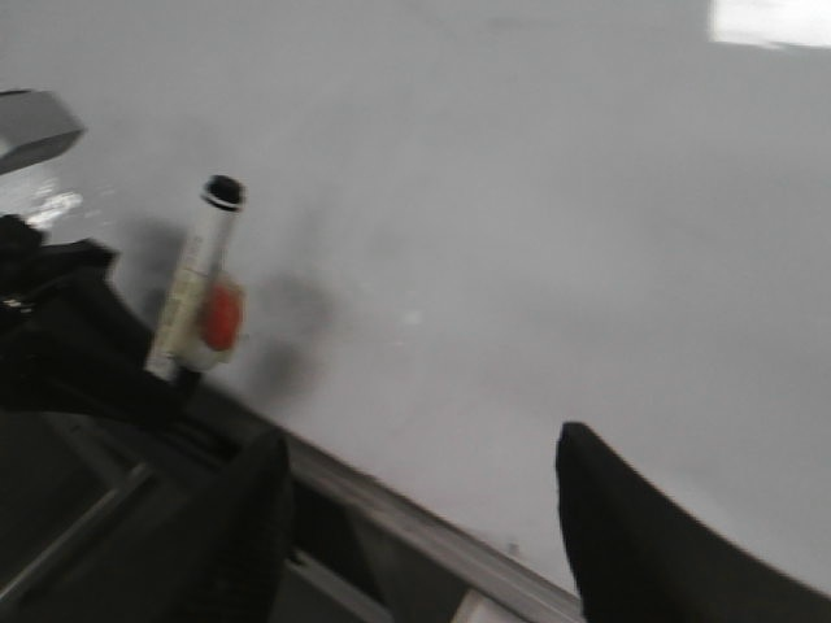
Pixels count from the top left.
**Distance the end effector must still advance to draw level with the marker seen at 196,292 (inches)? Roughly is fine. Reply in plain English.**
The axial distance from the jaws to the marker seen at 196,292 is 6 inches.

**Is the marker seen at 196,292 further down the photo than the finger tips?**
No.

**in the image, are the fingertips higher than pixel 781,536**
Yes.

